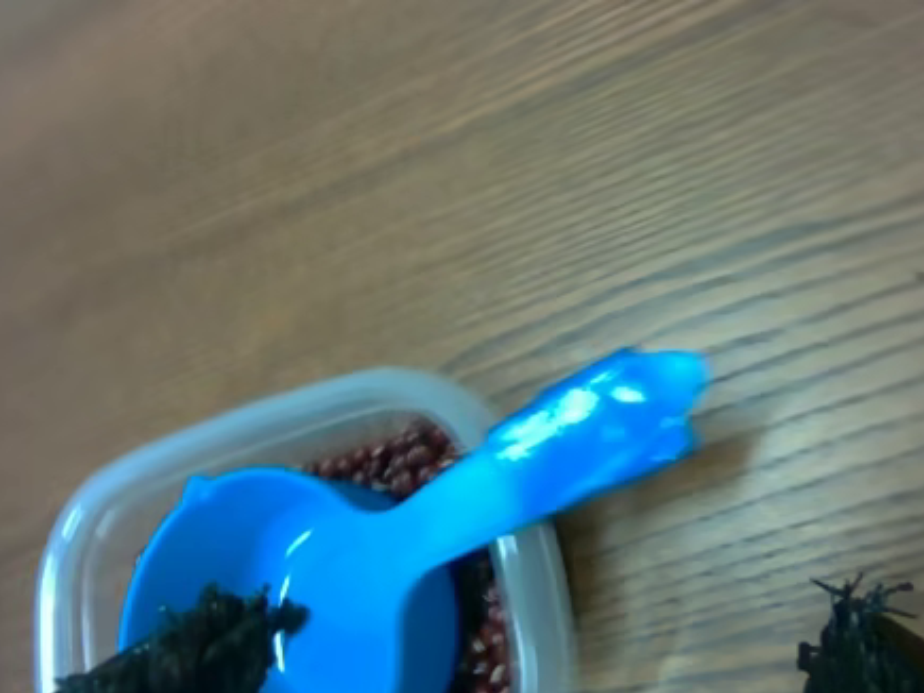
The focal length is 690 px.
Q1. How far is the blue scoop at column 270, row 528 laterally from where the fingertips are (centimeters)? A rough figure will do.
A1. 8 centimeters left

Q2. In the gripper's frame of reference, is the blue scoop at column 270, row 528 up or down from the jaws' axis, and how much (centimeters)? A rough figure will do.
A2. 4 centimeters down

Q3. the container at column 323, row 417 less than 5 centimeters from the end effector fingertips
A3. No

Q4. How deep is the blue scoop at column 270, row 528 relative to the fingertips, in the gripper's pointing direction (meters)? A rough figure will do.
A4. 0.08 meters

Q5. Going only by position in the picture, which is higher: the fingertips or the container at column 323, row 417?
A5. The container at column 323, row 417

